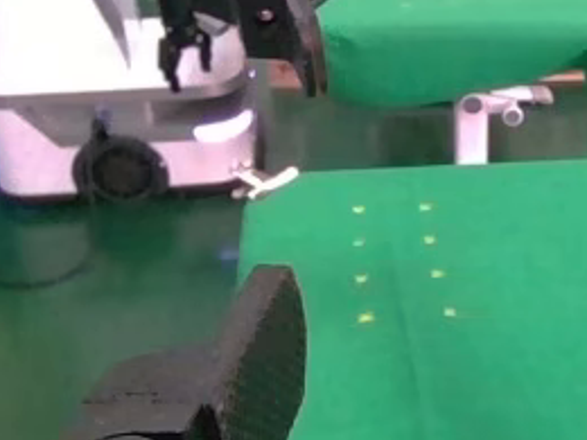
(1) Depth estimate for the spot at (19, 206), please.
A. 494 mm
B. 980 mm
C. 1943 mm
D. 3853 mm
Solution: C
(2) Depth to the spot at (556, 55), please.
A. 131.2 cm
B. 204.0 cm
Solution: A
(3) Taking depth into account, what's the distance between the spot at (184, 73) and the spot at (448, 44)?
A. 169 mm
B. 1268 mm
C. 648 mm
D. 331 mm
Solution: C
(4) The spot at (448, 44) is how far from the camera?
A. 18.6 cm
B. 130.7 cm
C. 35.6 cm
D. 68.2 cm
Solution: B
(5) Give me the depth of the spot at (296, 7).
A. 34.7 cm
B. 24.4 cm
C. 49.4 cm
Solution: B
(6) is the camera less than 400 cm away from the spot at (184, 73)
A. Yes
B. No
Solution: A
